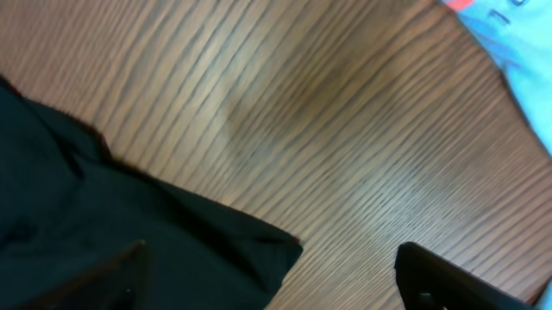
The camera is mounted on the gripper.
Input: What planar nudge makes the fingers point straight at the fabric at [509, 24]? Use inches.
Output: right by 5.5 inches, up by 2.9 inches
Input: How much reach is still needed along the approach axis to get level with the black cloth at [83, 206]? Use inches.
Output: about 4.4 inches
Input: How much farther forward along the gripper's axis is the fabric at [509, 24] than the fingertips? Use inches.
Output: about 4.4 inches
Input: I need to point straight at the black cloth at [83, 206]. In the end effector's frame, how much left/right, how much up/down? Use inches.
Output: left by 6.1 inches, down by 2.4 inches
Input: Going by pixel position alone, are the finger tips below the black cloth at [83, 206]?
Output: yes
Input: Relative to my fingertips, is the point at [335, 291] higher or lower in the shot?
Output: lower
